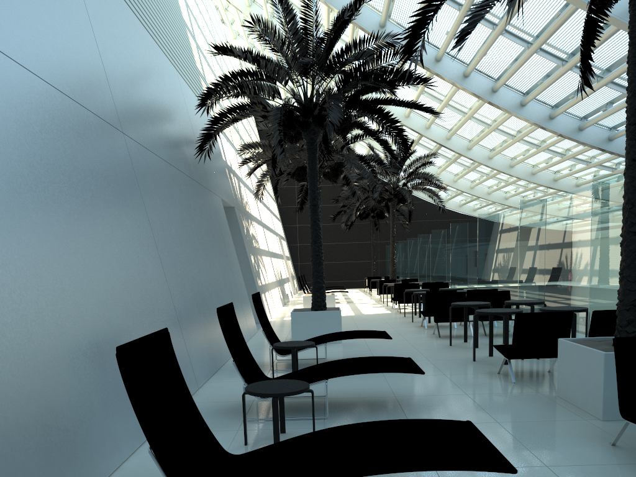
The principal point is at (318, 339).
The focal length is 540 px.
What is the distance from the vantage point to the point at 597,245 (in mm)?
7618

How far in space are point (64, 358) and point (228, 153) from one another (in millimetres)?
13753

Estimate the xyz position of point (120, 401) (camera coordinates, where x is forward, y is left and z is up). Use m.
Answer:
(4.60, 1.68, -0.53)

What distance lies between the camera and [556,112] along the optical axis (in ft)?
51.7

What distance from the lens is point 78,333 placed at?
418 centimetres

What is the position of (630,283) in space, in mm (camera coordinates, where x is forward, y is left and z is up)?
(5374, -3097, 553)

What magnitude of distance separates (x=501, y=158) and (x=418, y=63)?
25.2 feet

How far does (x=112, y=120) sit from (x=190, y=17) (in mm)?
11716

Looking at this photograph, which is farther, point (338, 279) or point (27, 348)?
point (338, 279)

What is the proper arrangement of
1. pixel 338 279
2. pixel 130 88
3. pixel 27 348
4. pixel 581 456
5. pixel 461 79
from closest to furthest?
pixel 27 348 < pixel 581 456 < pixel 130 88 < pixel 461 79 < pixel 338 279

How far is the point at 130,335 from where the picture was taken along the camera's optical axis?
204 inches

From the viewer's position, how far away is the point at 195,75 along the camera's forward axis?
1383cm

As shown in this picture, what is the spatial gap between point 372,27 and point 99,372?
1537cm

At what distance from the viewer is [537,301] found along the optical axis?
31.5ft

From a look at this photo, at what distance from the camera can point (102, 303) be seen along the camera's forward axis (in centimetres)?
475

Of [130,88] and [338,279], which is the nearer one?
[130,88]

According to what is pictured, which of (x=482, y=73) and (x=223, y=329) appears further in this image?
(x=482, y=73)

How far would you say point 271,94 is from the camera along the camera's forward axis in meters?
10.1

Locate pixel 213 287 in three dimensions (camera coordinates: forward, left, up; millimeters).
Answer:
(9473, 1820, 899)

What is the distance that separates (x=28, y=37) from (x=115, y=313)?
245cm

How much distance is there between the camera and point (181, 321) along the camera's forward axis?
698 centimetres

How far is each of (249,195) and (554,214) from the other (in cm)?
1214

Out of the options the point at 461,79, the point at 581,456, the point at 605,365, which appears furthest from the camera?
the point at 461,79
